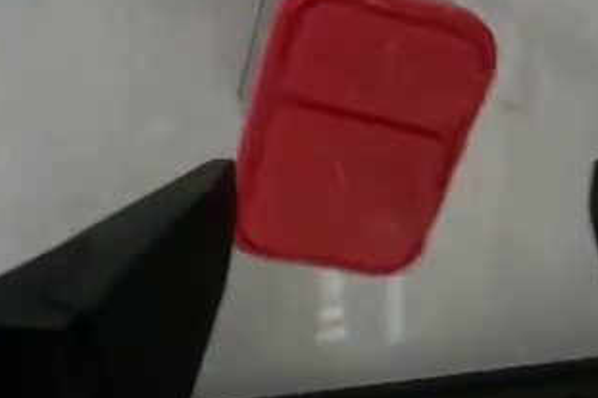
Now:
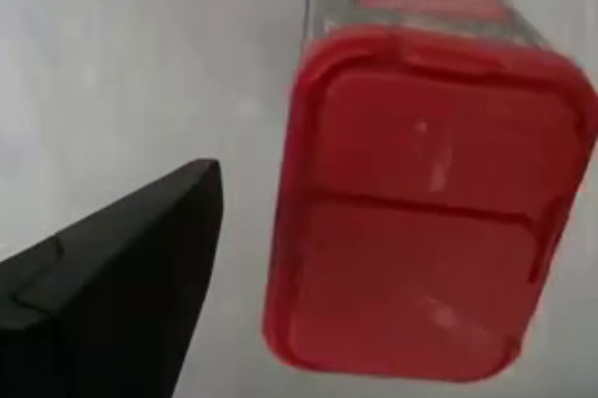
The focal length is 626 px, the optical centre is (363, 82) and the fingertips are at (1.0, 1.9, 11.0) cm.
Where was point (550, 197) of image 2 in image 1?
[457, 120]
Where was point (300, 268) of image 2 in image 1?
[262, 162]
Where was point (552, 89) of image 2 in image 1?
[466, 35]
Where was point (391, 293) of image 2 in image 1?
[333, 186]
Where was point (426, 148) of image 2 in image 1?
[369, 68]
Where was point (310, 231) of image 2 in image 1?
[274, 130]
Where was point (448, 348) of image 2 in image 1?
[368, 239]
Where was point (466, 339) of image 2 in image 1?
[383, 232]
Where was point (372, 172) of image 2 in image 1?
[329, 84]
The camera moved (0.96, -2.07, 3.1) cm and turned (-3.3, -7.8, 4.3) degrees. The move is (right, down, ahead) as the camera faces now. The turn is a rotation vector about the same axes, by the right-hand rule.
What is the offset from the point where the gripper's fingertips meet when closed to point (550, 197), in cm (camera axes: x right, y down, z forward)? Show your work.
Same point in image 1: (457, 120)
Lens distortion: small
Corrected for the turn = (457, 120) rotated by (3.3, 7.8, -4.3) degrees = (548, 74)
Disparity in y = 74 - 197 = -123 px
Pixels from centre = 74 - 82 = -8 px
Depth = (focal length · move down - pixels from centre · move ahead) / disparity = (626 · (-2.07) - (-8) · 3.1) / (-123) = (-1295.82 - (-24.8)) / (-123) = -1271.02 / (-123) = 10.3 cm
Right of the camera = (x - centre x) · depth / focal length = (550 - 363) · 10.3 / 626 = 3.1 cm
Down from the camera = (y - centre y) · depth / focal length = (197 - 82) · 10.3 / 626 = 1.9 cm
Offset = (right, down, depth) - fingertips = (3.1, 1.9, 10.3) - (1.0, 1.9, 11.0) = (2.1, 0.0, -0.7) cm
Between the fingers? maybe
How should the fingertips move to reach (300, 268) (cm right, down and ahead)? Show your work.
Same point in image 1: (262, 162)
Lens distortion: small
Corrected for the turn = (262, 162) rotated by (3.3, 7.8, -4.3) degrees = (353, 129)
Disparity in y = 129 - 268 = -139 px
Pixels from centre = 129 - 82 = 47 px
Depth = (focal length · move down - pixels from centre · move ahead) / disparity = (626 · (-2.07) - 47 · 3.1) / (-139) = (-1295.82 - 145.7) / (-139) = -1441.52 / (-139) = 10.4 cm
Right of the camera = (x - centre x) · depth / focal length = (300 - 363) · 10.4 / 626 = -1.0 cm
Down from the camera = (y - centre y) · depth / focal length = (268 - 82) · 10.4 / 626 = 3.1 cm
Offset = (right, down, depth) - fingertips = (-1.0, 3.1, 10.4) - (1.0, 1.9, 11.0) = (-2.0, 1.2, -0.6) cm
Between the fingers? maybe
